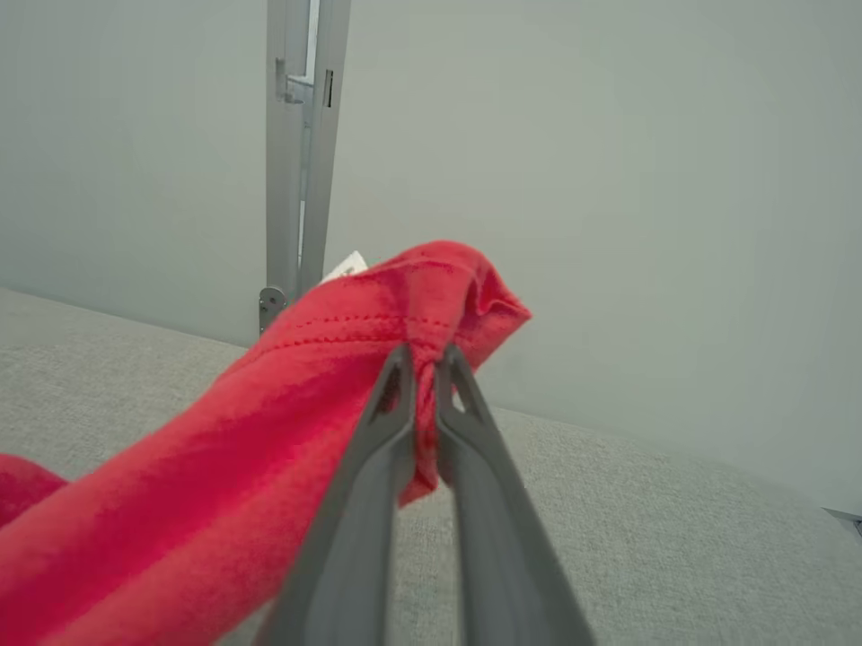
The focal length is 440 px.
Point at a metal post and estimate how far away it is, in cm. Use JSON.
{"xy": [291, 161], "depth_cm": 49.2}
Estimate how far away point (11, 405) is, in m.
0.225
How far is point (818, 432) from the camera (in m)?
0.608
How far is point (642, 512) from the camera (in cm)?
25.6
